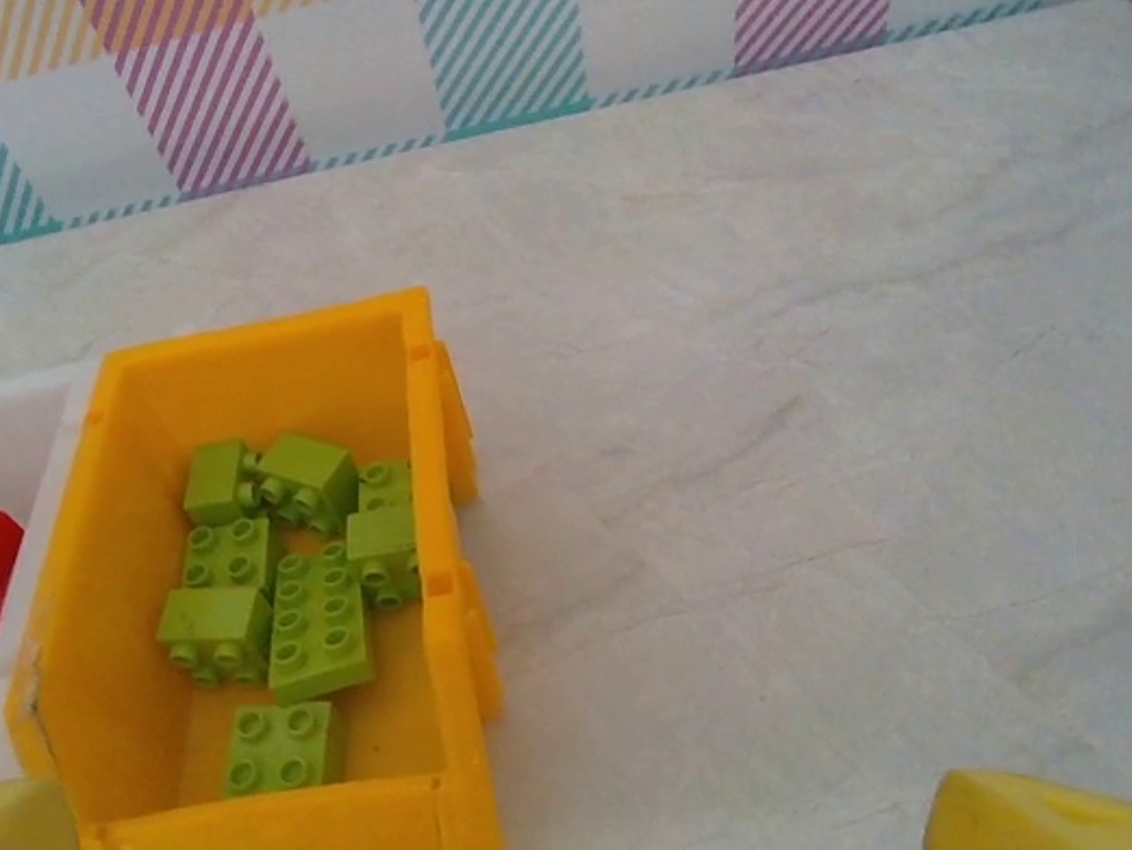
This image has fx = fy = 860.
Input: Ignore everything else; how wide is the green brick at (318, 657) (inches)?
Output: approximately 1.1 inches
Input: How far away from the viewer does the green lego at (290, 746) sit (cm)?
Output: approximately 26.0 centimeters
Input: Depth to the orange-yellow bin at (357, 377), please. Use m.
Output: approximately 0.307 meters
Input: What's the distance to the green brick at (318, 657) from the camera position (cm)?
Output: approximately 26.7 centimeters
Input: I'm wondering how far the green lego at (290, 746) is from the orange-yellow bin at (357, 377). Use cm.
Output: approximately 12.9 centimeters
